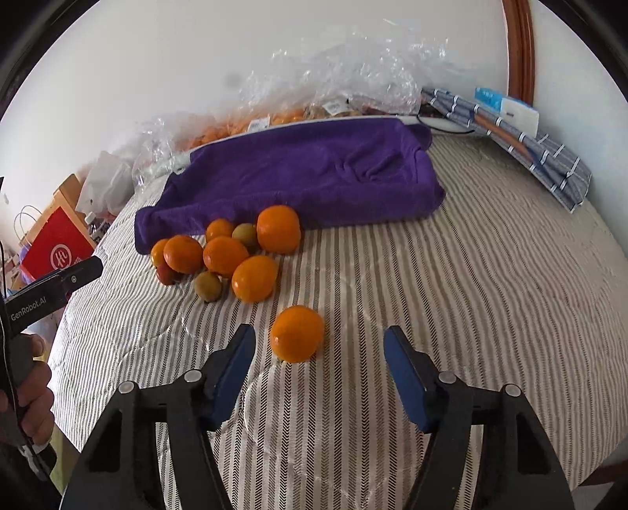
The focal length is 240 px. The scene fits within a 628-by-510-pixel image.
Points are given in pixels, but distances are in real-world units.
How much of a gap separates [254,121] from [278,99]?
71 mm

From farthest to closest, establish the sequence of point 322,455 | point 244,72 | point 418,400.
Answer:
point 244,72 → point 322,455 → point 418,400

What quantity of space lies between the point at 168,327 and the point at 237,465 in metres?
0.13

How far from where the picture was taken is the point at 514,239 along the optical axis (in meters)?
0.18

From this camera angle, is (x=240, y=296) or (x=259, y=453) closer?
(x=259, y=453)

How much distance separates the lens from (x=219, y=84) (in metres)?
0.41

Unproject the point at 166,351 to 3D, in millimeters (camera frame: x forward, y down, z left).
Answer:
(168, 73, 130)

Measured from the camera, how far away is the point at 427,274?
0.579 ft

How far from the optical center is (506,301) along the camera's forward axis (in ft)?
0.47

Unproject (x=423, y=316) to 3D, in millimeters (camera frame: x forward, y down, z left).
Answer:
(154, 35, -72)

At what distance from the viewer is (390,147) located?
0.981 feet

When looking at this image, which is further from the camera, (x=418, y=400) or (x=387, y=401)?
(x=387, y=401)

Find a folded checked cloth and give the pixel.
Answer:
(522, 141)

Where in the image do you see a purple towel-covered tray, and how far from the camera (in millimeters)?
(314, 173), 284 millimeters

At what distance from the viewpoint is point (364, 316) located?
0.16m

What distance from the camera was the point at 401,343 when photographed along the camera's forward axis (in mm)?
92

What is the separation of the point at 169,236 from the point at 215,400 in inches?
10.48

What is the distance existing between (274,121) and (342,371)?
1.459ft

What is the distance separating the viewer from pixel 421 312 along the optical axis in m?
0.16
